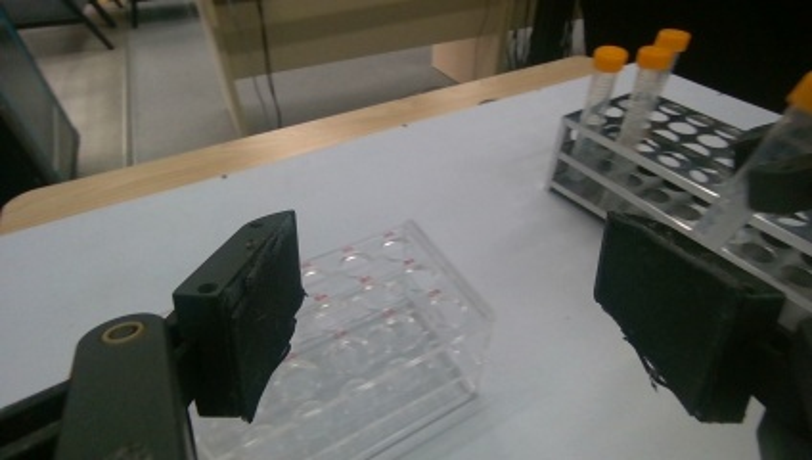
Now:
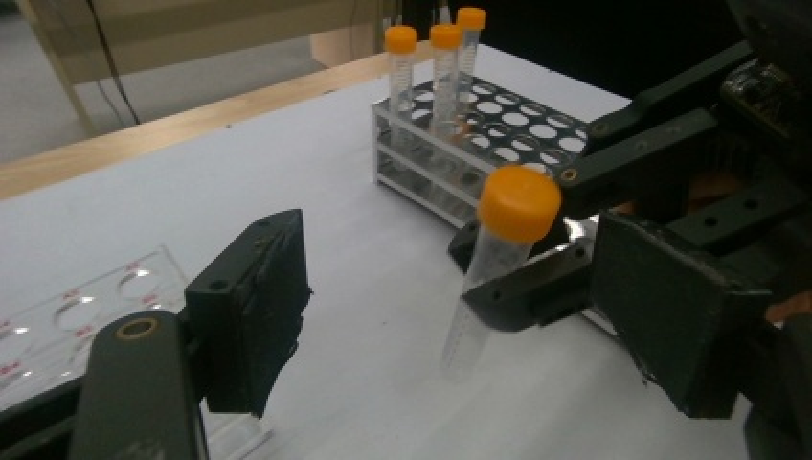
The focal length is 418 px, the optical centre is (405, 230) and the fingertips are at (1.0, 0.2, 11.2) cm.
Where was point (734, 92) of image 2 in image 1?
out of view
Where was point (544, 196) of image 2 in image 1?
out of view
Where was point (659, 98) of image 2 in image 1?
out of view
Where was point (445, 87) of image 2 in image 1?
[642, 105]
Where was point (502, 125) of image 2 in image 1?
[698, 146]
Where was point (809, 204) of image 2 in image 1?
out of view
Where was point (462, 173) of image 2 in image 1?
[648, 188]
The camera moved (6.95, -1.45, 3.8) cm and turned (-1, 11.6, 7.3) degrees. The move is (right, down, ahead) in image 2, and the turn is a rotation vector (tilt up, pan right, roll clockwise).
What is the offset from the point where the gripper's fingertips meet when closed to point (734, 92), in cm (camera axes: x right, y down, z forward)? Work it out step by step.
In image 1: out of view, so can't triangulate
Depth ≈ 12.4 cm
Right of the camera = (x - centre x) · depth / focal length = (734 - 405) · 12.4 / 418 = 9.8 cm
Down from the camera = (y - centre y) · depth / focal length = (92 - 230) · 12.4 / 418 = -4.1 cm
From the fingertips = (right, down, depth) - fingertips = (9.8, -4.1, 12.4) - (1.0, 0.2, 11.2) = (8.8, -4.3, 1.2) cm
Between the fingers? no
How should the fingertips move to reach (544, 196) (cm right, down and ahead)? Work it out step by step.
In image 1: out of view, so can't triangulate
Depth ≈ 11.1 cm
Right of the camera = (x - centre x) · depth / focal length = (544 - 405) · 11.1 / 418 = 3.7 cm
Down from the camera = (y - centre y) · depth / focal length = (196 - 230) · 11.1 / 418 = -0.9 cm
From the fingertips = (right, down, depth) - fingertips = (3.7, -0.9, 11.1) - (1.0, 0.2, 11.2) = (2.7, -1.1, -0.1) cm
Between the fingers? maybe
